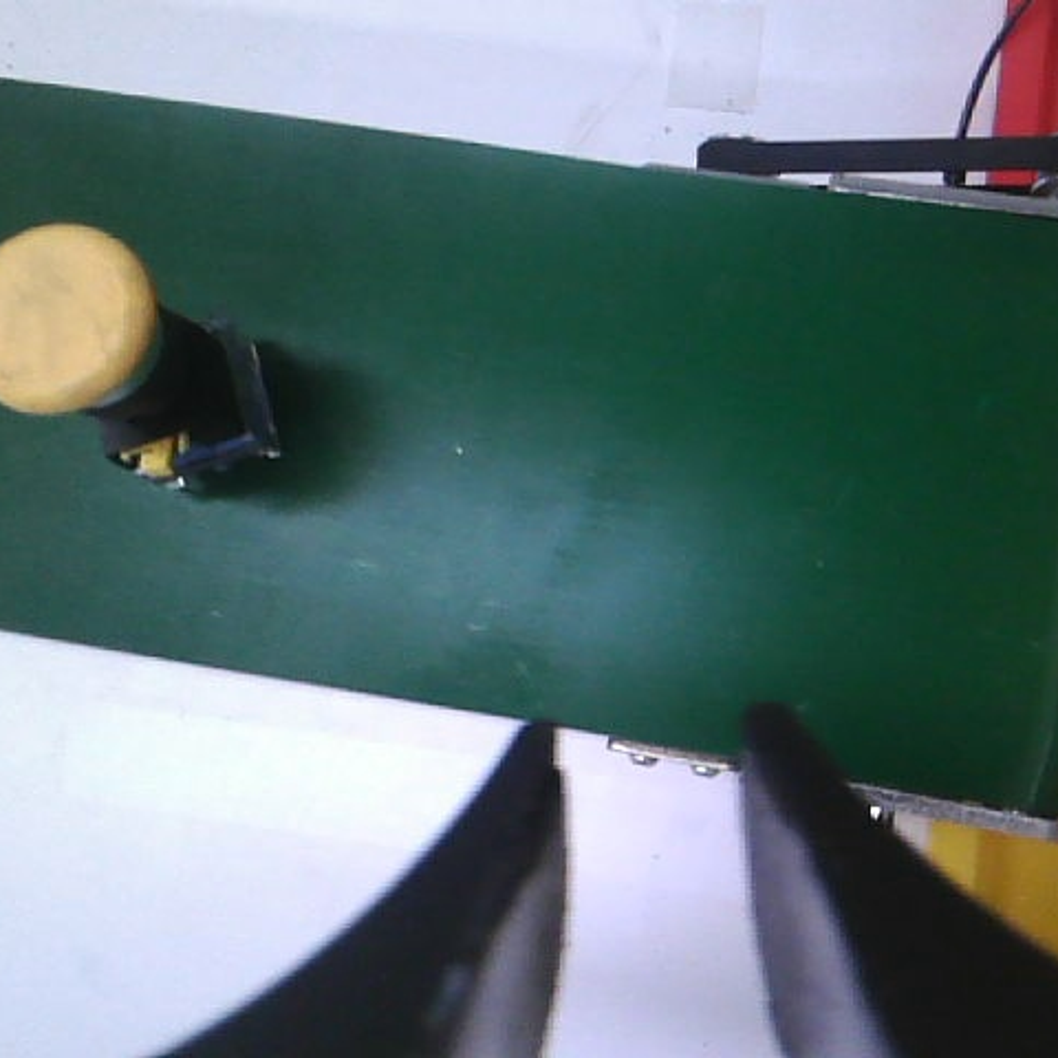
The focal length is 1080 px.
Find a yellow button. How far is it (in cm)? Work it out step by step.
Location: (60, 303)
Endpoints: (58, 225), (58, 411)
Span in the image = 411 - 225 = 186 px
Physical span ≈ 3.5 cm
Depth = focal length × physical span / span in the image = 1080 × 3.5 / 186 = 20.3 cm
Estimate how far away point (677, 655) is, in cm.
26.6
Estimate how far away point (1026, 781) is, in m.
0.257
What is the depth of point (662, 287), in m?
0.284
